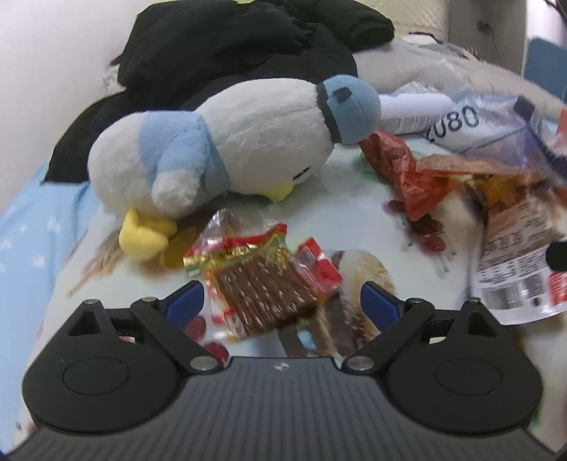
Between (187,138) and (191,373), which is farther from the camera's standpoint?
(187,138)

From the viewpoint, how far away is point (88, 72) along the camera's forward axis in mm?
965

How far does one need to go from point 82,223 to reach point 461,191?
0.44m

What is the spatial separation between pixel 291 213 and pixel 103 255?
0.19 metres

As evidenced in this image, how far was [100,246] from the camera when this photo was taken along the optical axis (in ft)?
0.73

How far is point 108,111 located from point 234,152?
355mm

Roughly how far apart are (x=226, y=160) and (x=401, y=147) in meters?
0.17

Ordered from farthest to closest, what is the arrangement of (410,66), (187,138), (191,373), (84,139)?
(410,66), (84,139), (187,138), (191,373)

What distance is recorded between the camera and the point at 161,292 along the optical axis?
0.595ft

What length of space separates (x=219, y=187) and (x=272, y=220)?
56 millimetres

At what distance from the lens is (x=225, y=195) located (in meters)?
0.26

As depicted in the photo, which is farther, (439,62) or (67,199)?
(439,62)

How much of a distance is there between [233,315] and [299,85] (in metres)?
0.18

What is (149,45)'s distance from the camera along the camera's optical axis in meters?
0.34

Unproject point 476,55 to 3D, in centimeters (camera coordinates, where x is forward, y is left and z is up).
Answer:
(129.5, -146.8, 127.0)

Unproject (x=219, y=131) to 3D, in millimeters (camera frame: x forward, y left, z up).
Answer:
(182, 47, 66)

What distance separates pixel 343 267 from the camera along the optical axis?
0.19m

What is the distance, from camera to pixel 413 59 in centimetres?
42.7

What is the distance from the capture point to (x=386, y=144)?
0.24 meters

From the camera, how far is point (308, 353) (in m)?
0.14

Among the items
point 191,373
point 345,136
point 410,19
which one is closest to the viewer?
point 191,373

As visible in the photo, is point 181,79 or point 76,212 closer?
point 76,212

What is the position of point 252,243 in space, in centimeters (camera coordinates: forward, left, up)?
(20.4, 2.4, -1.7)
